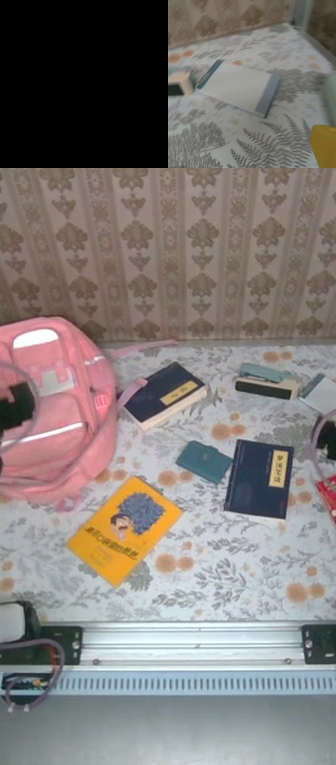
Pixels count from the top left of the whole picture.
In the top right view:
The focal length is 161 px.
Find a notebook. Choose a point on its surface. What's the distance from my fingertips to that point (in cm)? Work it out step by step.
Where the fingertips would meet: at (231, 134), depth ~ 9.3 cm
Notebook: at (236, 86), depth ~ 31.0 cm
Ahead = object depth - fingertip depth = 31.0 - 9.3 = 21.7 cm
Right of the fingertips ~ 1.3 cm
Down from the fingertips ~ -1.0 cm
Total distance = sqrt(ahead**2 + right**2 + down**2) = sqrt(21.7**2 + 1.3**2 + (-1.0)**2) = 21.8 cm
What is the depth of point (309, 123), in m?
0.250
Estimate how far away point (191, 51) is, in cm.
43.3
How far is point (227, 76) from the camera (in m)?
0.333
